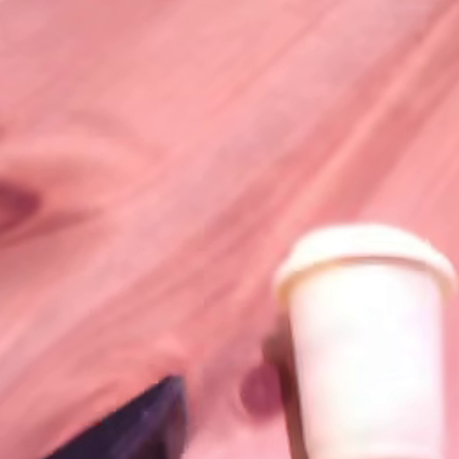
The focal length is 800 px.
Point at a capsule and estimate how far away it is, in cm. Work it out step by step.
Location: (364, 352)
Opposite edges: (294, 356), (444, 356)
Size in the image = 444 − 294 = 150 px
Real size ≈ 2.8 cm
Depth = focal length × real size / size in the image = 800 × 2.8 / 150 = 14.9 cm
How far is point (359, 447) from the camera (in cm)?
13.6
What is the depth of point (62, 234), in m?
0.19
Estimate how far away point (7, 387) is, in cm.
16.6
